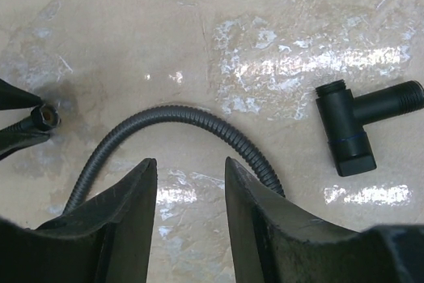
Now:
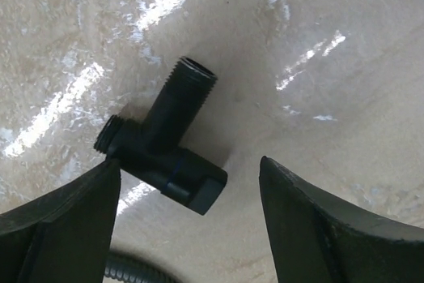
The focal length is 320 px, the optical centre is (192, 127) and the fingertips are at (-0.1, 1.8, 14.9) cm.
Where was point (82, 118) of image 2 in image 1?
[328, 59]
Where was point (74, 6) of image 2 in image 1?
out of view
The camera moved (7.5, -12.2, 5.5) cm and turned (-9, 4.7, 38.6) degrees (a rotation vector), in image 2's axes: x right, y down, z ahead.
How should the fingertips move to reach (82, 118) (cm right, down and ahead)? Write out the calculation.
Same point in image 1: (328, 59)
Lens distortion: small
Without the rotation = (328, 59) rotated by (9, -4.7, -38.6) degrees = (217, -56)
Parallax in y = -56 - 118 = -174 px
Pixels from centre = -56 - 127 = -183 px
Depth = (focal length * move down - pixels from centre * move ahead) / parallax = (320 * (-12.2) - (-183) * 5.5) / (-174) = (-3904 - (-1006.5)) / (-174) = -2897.5 / (-174) = 16.7 cm
Right of the camera = (x - centre x) * depth / focal length = (82 - 192) * 16.7 / 320 = -5.7 cm
Down from the camera = (y - centre y) * depth / focal length = (118 - 127) * 16.7 / 320 = -0.5 cm
Offset = (right, down, depth) - fingertips = (-5.7, -0.5, 16.7) - (-0.1, 1.8, 14.9) = (-5.6, -2.3, 1.8) cm
Between the fingers? no
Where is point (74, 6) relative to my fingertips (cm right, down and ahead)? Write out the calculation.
Same point in image 1: out of view, so can't triangulate
Depth by eye: about 14.7 cm
Right of the camera = (x - centre x) * depth / focal length = (74 - 192) * 14.7 / 320 = -5.4 cm
Down from the camera = (y - centre y) * depth / focal length = (6 - 127) * 14.7 / 320 = -5.6 cm
Offset = (right, down, depth) - fingertips = (-5.4, -5.6, 14.7) - (-0.1, 1.8, 14.9) = (-5.3, -7.4, -0.2) cm
Between the fingers? no
